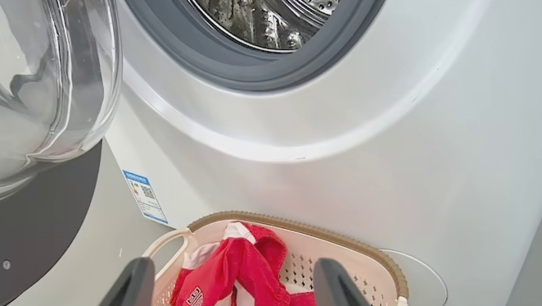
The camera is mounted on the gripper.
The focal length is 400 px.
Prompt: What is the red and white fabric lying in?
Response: A pink laundry basket

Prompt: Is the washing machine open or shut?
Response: Open

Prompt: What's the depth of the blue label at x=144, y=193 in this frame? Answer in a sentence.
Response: The photo places the blue label at x=144, y=193 at a depth of 69.9 cm.

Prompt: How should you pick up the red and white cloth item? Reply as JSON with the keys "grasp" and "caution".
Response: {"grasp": "pinch a raised fold of the fabric from above and lift it straight up", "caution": "avoid catching the rim or handle of the container around it"}

